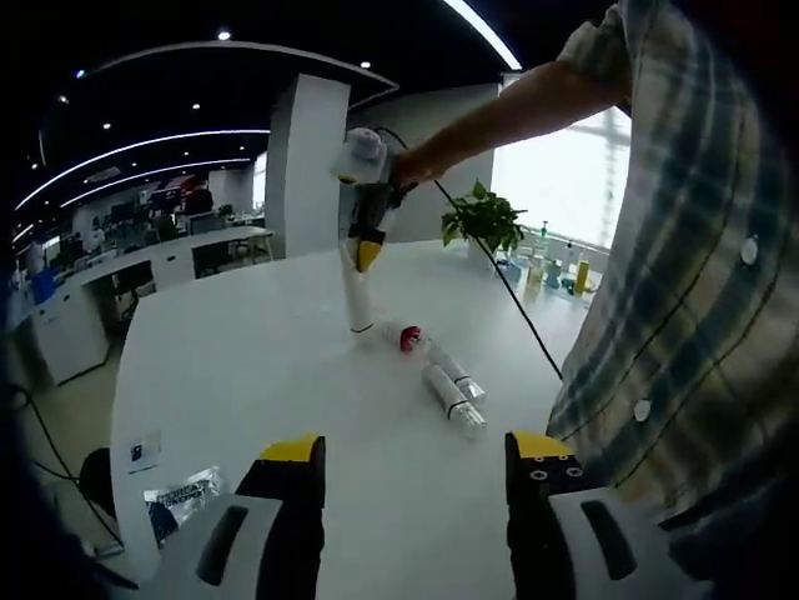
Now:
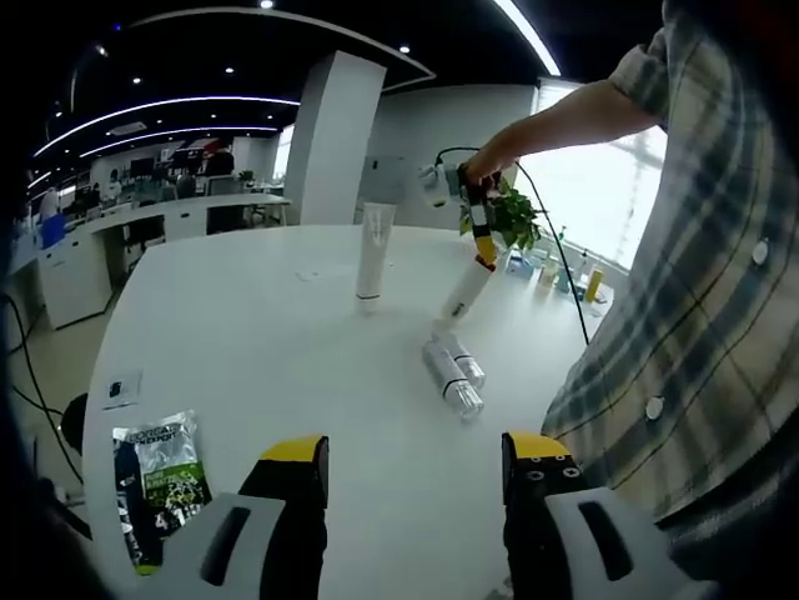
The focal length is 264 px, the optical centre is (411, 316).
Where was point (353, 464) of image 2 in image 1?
[372, 496]
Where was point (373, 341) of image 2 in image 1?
[374, 374]
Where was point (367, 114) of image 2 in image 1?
[337, 134]
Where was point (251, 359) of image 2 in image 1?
[260, 407]
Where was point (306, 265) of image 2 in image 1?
[297, 301]
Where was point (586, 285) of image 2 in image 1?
[575, 276]
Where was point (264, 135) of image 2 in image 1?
[238, 167]
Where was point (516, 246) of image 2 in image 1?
[500, 249]
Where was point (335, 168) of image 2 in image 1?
[312, 192]
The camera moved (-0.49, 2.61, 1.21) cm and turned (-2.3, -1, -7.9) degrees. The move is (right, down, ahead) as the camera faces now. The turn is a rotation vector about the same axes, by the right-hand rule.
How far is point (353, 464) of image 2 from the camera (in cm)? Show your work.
Match in image 1: (372, 496)
Lens distortion: too large to triangulate
Depth ≈ 20.2 cm
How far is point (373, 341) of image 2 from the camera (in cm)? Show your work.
Match in image 1: (374, 374)
Lens distortion: small
Corrected for the turn = (374, 374) rotated by (2.3, 1, 7.9) degrees = (372, 358)
Shift in y = 358 − 341 = 17 px
Pixels from centre = 358 − 316 = 42 px
Depth = (focal length × move down − pixels from centre × move ahead) ÷ shift = (264 × 2.61 − 42 × 1.21) ÷ 17 = (689.04 − 50.82) ÷ 17 = 638.22 ÷ 17 = 37.5 cm
